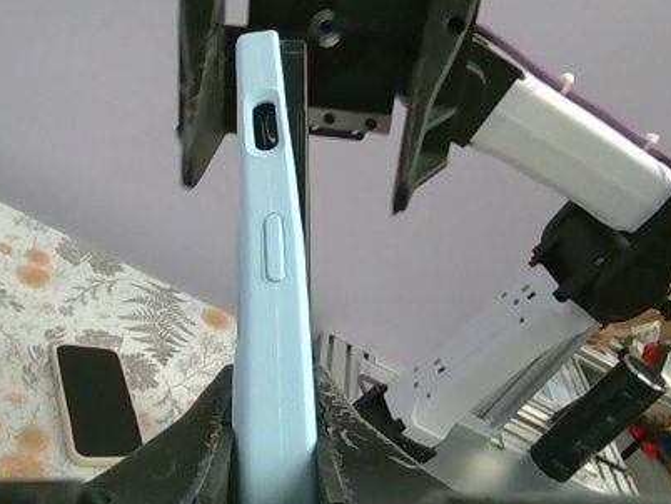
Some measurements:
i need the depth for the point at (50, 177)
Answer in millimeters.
Approximately 875 millimeters.
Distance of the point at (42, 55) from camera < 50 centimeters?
No.
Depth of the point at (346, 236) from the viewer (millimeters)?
Approximately 903 millimeters.
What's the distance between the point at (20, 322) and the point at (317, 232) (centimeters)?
Approximately 40.4 centimeters.
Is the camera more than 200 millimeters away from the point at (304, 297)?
No.
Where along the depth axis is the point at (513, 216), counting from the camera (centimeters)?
Approximately 86.8 centimeters.
